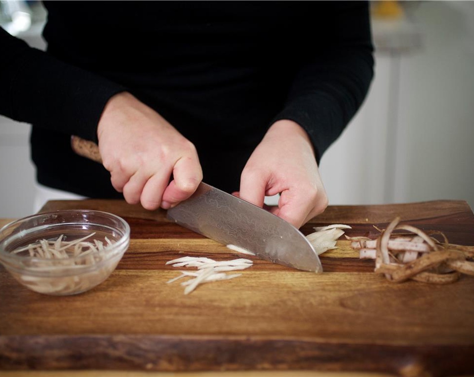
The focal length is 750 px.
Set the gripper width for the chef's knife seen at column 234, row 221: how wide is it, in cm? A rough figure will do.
Approx. 5 cm.
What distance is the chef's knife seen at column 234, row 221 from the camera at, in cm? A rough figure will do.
Approx. 76 cm.
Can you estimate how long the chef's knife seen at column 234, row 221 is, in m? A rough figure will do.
Approx. 0.28 m.
